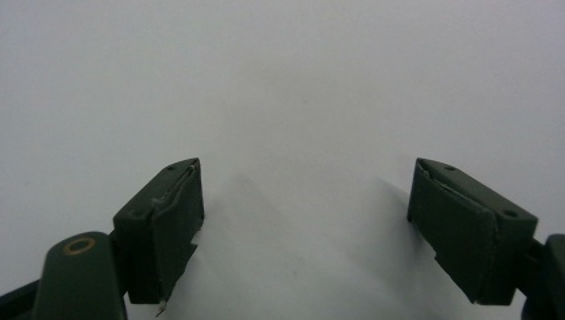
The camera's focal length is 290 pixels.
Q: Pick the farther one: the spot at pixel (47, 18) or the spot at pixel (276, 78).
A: the spot at pixel (47, 18)
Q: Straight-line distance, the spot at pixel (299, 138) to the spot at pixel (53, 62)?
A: 12.8 cm
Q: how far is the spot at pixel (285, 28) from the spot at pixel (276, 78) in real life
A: 3.7 cm
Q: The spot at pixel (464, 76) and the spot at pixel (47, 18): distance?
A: 22.2 cm
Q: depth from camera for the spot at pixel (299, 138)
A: 12.1 cm
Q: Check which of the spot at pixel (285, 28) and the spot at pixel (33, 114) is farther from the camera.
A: the spot at pixel (285, 28)
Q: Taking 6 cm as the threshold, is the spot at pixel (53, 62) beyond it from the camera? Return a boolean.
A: true
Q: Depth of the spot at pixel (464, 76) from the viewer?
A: 13.9 cm
